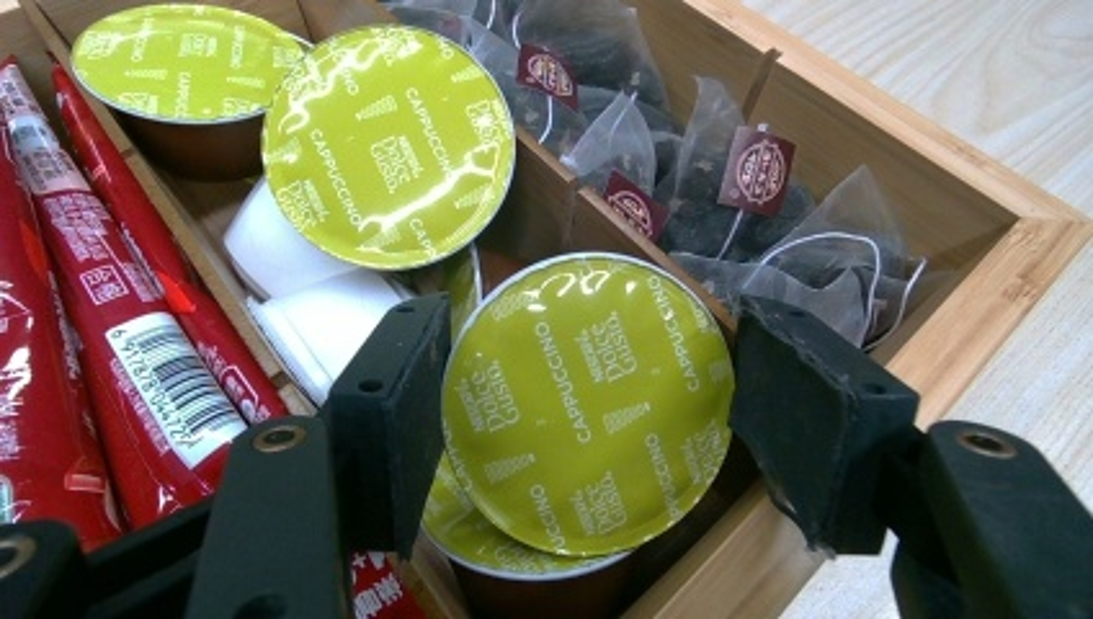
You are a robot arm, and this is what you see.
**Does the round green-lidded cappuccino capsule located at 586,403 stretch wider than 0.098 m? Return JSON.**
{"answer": false}

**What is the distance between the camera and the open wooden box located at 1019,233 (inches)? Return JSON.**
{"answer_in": 4.6}

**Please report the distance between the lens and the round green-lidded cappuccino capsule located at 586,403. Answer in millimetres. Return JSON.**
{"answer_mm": 88}

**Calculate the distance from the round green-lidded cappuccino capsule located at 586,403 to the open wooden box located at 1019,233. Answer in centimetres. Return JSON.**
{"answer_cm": 10.3}

